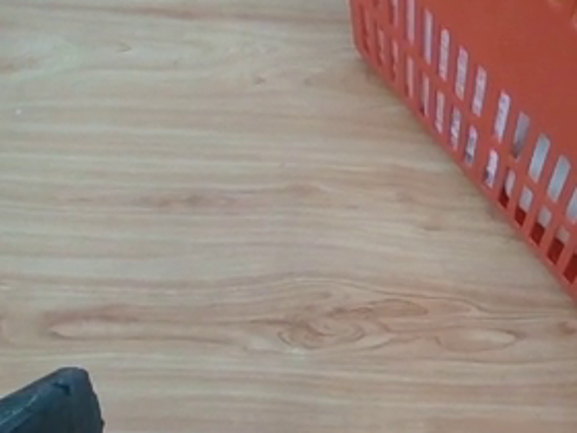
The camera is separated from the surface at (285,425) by 0.46 m.
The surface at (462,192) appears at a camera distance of 0.53 m.
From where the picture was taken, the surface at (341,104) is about 0.56 m away.
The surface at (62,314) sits 0.49 m from the camera.
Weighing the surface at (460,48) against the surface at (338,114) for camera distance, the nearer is the surface at (460,48).
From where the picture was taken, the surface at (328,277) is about 0.50 m away.
